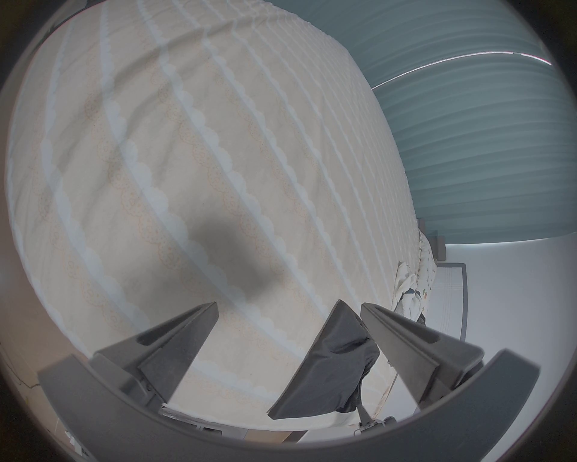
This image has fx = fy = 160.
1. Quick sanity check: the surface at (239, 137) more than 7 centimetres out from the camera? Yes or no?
yes
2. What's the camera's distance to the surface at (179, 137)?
Maybe 11.6 centimetres.
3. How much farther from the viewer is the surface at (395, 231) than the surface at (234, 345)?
Something like 39.7 centimetres.
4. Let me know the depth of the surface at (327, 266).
24.2 centimetres.
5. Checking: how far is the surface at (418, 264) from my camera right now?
That's 90.7 centimetres.
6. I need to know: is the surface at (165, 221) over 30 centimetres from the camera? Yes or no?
no
